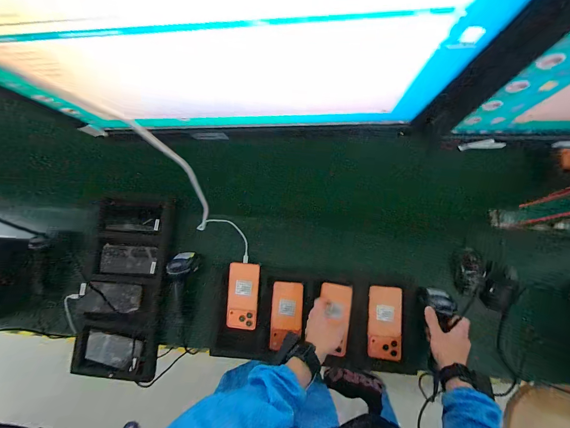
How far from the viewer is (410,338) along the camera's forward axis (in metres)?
0.619

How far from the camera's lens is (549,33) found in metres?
0.136

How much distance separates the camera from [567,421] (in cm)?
82.7

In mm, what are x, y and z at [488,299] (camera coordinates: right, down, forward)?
(482, 201, 632)

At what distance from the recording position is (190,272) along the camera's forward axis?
27.79 inches

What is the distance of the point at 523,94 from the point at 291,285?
58.3 centimetres

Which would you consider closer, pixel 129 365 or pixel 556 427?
pixel 129 365

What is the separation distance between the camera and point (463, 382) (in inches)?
18.91

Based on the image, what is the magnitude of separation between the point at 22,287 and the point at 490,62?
3.790 feet

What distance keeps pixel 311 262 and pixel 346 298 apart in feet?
0.406

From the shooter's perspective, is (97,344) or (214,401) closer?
(214,401)

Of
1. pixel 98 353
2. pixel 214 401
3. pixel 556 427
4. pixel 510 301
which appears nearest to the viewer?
pixel 214 401

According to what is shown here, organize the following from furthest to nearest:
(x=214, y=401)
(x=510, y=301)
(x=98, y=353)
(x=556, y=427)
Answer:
(x=556, y=427), (x=98, y=353), (x=510, y=301), (x=214, y=401)

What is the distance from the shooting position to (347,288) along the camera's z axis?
66.6 centimetres

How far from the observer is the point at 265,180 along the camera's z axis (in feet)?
2.220

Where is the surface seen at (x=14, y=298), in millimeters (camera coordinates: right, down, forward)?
(-812, 254, 803)

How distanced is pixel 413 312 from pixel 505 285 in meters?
0.223

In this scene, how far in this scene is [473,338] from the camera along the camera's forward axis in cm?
61.7

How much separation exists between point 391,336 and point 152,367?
2.014 feet

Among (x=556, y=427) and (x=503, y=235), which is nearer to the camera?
(x=503, y=235)

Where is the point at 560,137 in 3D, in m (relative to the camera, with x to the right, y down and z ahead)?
(0.274, -0.076, 0.266)

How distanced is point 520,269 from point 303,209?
52.7cm

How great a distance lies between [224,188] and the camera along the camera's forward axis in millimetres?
628
